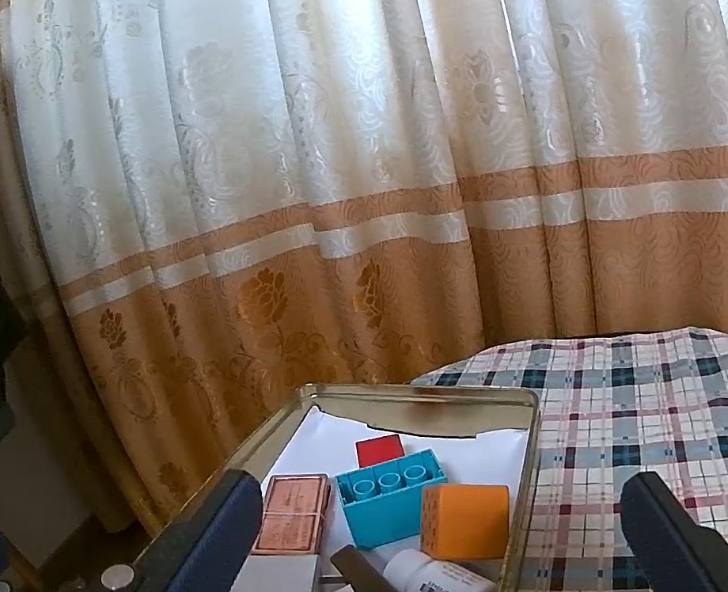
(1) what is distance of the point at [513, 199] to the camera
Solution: 0.504 m
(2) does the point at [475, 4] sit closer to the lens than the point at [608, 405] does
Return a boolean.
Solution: false
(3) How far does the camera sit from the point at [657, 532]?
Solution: 0.072 m
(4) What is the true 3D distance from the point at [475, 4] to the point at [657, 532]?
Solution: 0.525 m
